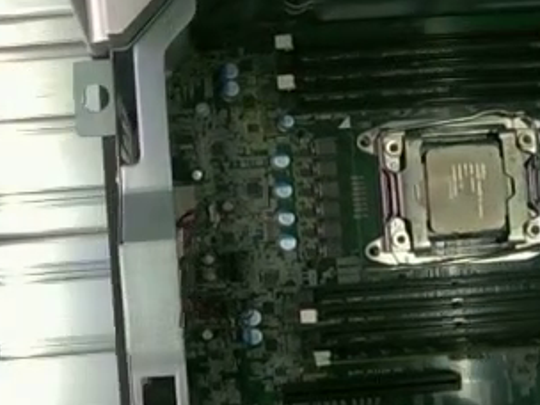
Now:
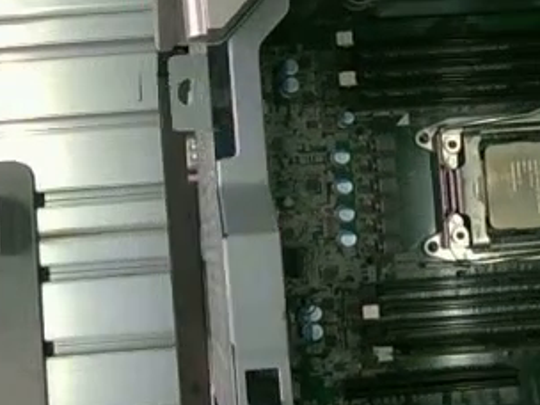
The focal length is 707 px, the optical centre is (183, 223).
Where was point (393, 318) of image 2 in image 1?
[332, 323]
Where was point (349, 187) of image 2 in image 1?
[288, 191]
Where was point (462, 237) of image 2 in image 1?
[403, 241]
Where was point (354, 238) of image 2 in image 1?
[294, 242]
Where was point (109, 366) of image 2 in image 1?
[55, 370]
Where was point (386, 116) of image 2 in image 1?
[327, 119]
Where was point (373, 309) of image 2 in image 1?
[311, 314]
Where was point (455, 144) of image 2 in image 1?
[396, 148]
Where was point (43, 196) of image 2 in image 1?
out of view
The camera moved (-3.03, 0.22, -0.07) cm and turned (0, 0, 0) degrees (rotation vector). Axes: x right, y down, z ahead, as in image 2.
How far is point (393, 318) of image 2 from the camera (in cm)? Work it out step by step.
In image 1: (332, 323)
Lens distortion: small
Corrected for the turn = (332, 323) rotated by (0, 0, 0) degrees = (332, 323)
Shift in x = 332 − 393 = -61 px
Pixels from centre = 332 − 183 = 149 px
Depth = (focal length × move right − pixels from centre × move ahead) / shift = (707 × (-3.03) − 149 × (-0.07)) / (-61) = (-2142.21 − (-10.43)) / (-61) = -2131.78 / (-61) = 34.9 cm
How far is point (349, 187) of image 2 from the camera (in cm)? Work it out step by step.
In image 1: (288, 191)
Lens distortion: small
Corrected for the turn = (288, 191) rotated by (0, 0, 0) degrees = (288, 191)
Shift in x = 288 − 349 = -61 px
Pixels from centre = 288 − 183 = 105 px
Depth = (focal length × move right − pixels from centre × move ahead) / shift = (707 × (-3.03) − 105 × (-0.07)) / (-61) = (-2142.21 − (-7.35)) / (-61) = -2134.86 / (-61) = 35.0 cm
